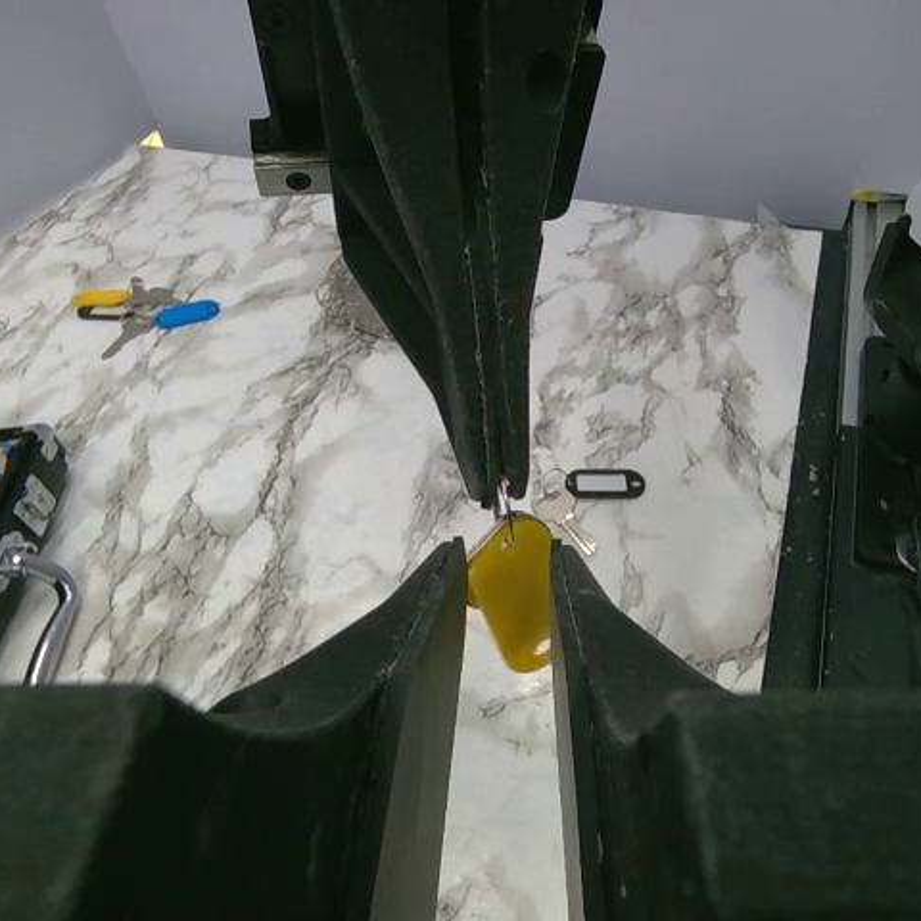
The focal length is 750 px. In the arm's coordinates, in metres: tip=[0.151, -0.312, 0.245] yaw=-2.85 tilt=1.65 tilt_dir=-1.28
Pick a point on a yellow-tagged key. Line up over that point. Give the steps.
Yellow-tagged key: at (509, 561)
Spot straight below the gripper: (509, 584)
Error right in the image ≈ -0.001 m
Error up in the image ≈ 0.004 m
Image right, in the arm's axes = (cos(yaw), sin(yaw)) = (cos(-2.85), sin(-2.85)) = (-0.958, -0.287)
Image up, in the arm's axes = (-sin(yaw), cos(yaw)) = (0.287, -0.958)
Move = error right × image right + error up × image up = -0.001 × (-0.958, -0.287) + 0.004 × (0.287, -0.958) = (0.002, -0.004) m
Goal = tip + move = (0.151, -0.312) + (0.002, -0.004) = (0.153, -0.316) m
Length of the move = √(0.002² + (-0.004)²) = 0.004 m
Lined up before moving (within 0.02 m)? 0.004 < 0.02, so yes
